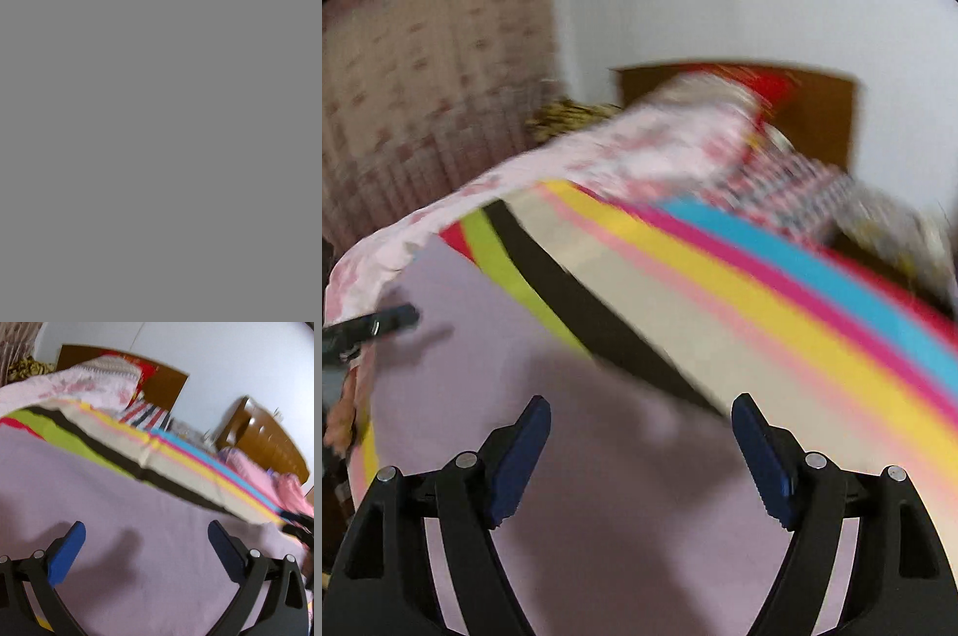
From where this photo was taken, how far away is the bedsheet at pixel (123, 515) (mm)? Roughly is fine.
~162 mm

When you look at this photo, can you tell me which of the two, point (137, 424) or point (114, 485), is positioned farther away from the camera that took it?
point (137, 424)

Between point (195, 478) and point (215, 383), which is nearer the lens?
point (195, 478)

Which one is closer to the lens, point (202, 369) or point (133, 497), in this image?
point (133, 497)

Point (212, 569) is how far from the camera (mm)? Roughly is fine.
~164 mm

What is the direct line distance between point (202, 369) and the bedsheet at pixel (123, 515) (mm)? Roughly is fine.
~1539 mm

